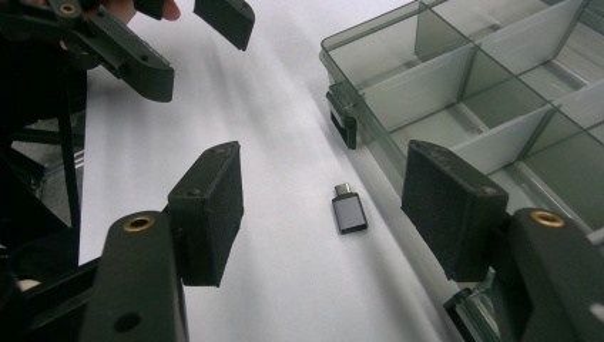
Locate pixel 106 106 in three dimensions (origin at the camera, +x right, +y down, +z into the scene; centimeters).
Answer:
(-16.7, -5.5, 26.2)

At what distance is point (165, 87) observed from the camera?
0.140m

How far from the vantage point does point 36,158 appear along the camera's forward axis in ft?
4.158

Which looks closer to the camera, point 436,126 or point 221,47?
point 436,126

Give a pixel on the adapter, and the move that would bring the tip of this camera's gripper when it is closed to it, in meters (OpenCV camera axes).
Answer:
(349, 213), offset (0.015, 0.015, 0.043)

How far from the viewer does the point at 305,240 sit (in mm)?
161

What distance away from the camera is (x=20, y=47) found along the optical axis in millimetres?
234

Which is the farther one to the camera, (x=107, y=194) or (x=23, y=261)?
(x=23, y=261)

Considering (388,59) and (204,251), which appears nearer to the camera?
(204,251)

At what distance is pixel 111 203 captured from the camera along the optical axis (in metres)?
0.204

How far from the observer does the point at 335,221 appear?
0.162m

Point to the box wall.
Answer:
[371,143]

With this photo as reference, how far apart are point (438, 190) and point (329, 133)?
5.01 inches

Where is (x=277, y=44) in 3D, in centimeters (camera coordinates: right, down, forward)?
(-2.0, -10.3, 25.4)

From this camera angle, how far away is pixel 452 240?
0.064 metres

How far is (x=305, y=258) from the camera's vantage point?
0.156 meters

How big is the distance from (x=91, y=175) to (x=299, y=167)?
0.155 m

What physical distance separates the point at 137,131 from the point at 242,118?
0.087 meters

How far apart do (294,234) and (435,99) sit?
109mm
